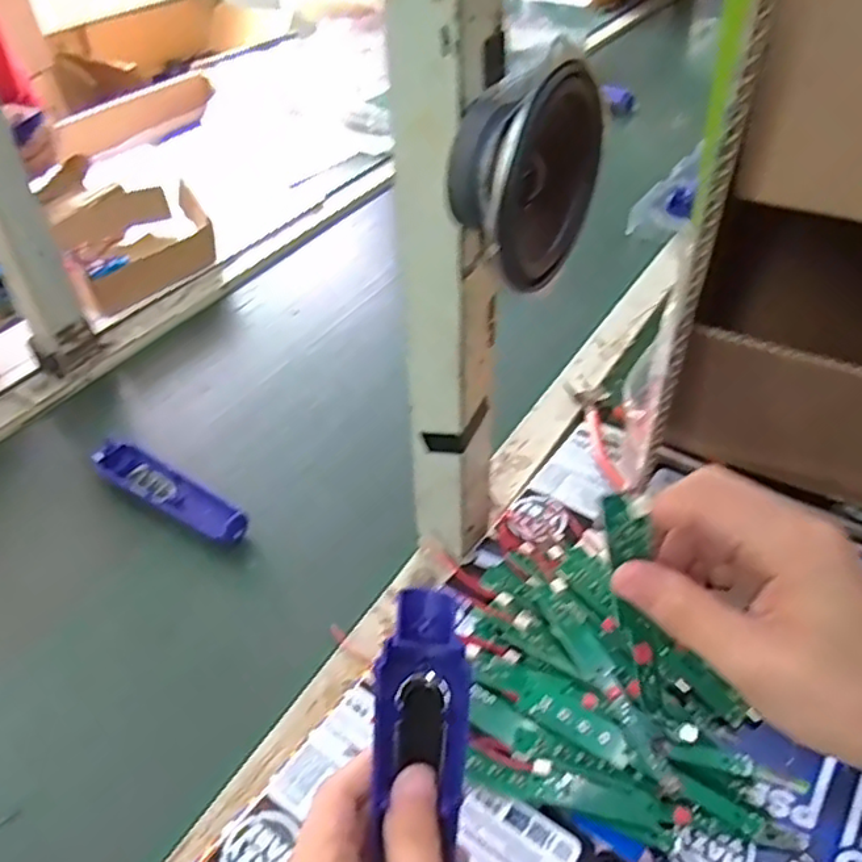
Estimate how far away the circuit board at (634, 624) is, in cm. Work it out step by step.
Opposite edges: (621, 494), (653, 712)
Real size: about 9.4 cm
Size in the image = sqrt((653 - 621)^2 + (712 - 494)^2) = 220 px
Focal length: about 750 px
Distance = focal length * real size / size in the image = 750 * 9.4 / 220 = 32.0 cm
